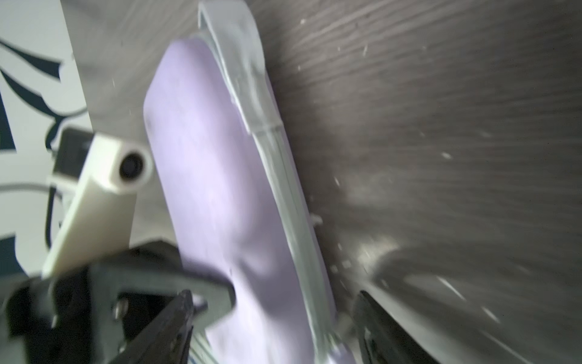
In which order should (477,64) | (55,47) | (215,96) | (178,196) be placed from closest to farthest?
(477,64) → (215,96) → (178,196) → (55,47)

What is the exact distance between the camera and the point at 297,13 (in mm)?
97

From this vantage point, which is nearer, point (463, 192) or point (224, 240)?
point (463, 192)

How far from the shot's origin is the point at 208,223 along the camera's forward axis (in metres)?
0.106

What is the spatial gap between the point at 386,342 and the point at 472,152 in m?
0.066

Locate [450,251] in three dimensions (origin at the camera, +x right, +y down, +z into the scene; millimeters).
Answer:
(67, 25, 80)

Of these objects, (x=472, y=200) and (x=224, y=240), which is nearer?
(x=472, y=200)

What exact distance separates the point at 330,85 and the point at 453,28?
44mm

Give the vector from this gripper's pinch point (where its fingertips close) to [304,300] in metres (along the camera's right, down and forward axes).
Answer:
(0.011, 0.002, 0.004)

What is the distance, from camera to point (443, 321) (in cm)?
8.7

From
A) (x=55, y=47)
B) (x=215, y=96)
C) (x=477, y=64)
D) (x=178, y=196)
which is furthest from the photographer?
(x=55, y=47)

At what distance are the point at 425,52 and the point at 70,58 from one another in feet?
2.370

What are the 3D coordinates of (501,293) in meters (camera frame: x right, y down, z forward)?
(0.079, 0.036, 0.073)

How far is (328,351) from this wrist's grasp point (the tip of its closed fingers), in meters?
0.036

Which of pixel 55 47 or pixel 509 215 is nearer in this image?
pixel 509 215

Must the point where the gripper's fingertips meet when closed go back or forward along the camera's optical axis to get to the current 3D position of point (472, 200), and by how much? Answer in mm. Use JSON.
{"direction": "back", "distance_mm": 23}

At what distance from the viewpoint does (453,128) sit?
0.071 meters

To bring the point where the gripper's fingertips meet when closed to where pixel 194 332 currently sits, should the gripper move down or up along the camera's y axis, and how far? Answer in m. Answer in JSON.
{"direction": "down", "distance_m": 0.026}

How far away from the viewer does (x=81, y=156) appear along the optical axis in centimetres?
12.8

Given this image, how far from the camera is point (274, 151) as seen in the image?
0.309ft

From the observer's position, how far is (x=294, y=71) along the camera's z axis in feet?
0.345

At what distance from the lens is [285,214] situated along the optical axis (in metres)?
0.096

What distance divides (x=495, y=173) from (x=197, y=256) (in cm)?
13.5

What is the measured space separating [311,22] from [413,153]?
71mm

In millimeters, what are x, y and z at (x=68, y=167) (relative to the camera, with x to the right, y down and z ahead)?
(-134, -10, 128)

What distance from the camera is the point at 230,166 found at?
95 mm

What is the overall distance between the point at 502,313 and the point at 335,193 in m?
0.073
